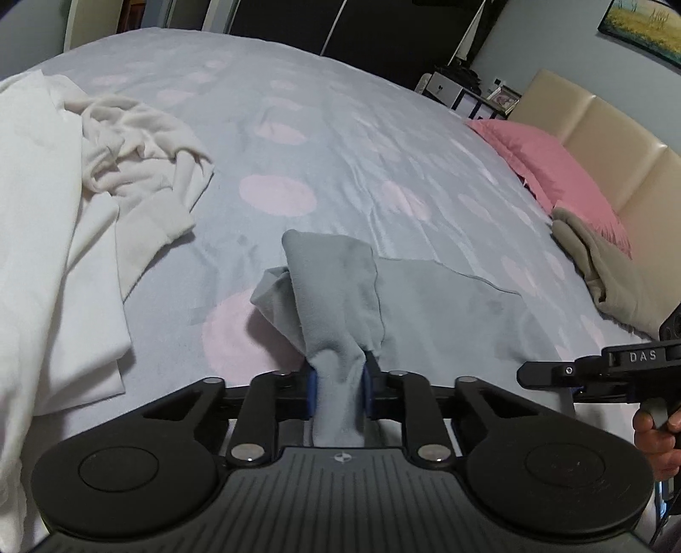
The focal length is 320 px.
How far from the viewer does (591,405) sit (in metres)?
0.263

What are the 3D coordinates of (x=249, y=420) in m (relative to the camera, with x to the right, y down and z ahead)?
(-0.024, 0.034, 0.073)

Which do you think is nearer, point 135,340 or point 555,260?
point 135,340

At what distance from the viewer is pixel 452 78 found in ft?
5.483

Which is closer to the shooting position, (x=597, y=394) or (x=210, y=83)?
(x=597, y=394)

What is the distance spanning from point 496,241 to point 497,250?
2.9cm

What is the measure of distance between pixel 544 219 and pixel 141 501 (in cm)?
86.6

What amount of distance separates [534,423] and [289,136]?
0.408 meters

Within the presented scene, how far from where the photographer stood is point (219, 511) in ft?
0.137

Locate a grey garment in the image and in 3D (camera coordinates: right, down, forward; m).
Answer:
(417, 306), at (0.051, 0.015, 0.215)

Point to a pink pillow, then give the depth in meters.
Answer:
(553,157), 0.896 meters

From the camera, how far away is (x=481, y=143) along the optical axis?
3.265 feet

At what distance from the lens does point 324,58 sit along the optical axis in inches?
42.50

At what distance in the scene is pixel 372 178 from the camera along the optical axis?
38.4cm

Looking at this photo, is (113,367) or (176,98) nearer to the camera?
(113,367)

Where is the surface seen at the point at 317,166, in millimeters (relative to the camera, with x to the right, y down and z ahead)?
(-30, -137, 349)

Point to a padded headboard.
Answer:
[596,123]

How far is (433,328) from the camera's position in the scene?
0.678 ft

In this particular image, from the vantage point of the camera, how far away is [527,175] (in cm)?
88.2

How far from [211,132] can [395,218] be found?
0.775 ft
